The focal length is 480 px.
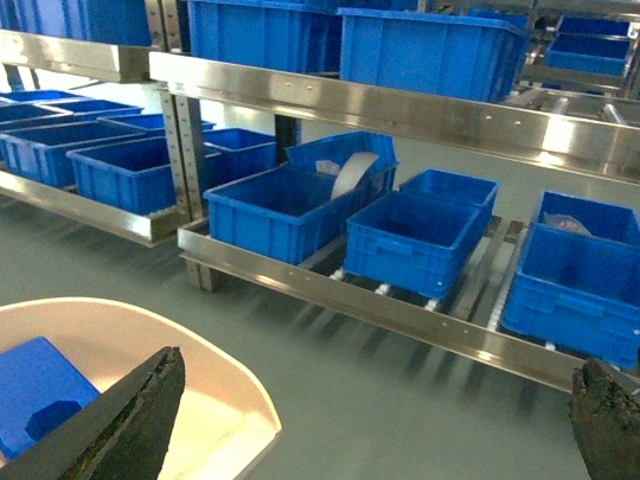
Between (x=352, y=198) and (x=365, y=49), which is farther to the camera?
(x=352, y=198)

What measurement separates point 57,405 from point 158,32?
4.678 feet

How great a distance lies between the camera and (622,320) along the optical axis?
109.0 cm

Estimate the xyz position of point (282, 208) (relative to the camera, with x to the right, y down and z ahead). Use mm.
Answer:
(-142, -122, 1832)

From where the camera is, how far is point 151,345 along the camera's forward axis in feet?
0.986

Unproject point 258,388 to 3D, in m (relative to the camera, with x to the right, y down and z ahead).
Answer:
(-0.036, 0.088, 0.279)

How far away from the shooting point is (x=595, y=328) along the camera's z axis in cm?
112.7

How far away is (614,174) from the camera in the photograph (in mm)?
916

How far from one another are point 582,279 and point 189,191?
4.427 feet

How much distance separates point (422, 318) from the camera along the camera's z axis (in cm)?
119.6

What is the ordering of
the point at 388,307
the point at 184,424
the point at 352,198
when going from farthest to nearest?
1. the point at 352,198
2. the point at 388,307
3. the point at 184,424

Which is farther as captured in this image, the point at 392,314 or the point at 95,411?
the point at 392,314

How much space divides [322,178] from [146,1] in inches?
30.87

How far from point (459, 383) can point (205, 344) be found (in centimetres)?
131.7

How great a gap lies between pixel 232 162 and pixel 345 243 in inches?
25.94

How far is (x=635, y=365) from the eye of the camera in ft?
4.003

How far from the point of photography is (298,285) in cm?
136.9

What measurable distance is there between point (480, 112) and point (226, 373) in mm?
857

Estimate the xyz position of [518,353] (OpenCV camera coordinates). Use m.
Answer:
(0.472, 0.271, 1.095)

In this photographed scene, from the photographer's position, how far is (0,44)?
5.203 feet

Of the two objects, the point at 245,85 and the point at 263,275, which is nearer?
the point at 245,85

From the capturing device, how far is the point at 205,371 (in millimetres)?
290

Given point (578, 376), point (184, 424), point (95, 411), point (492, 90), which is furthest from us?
point (492, 90)
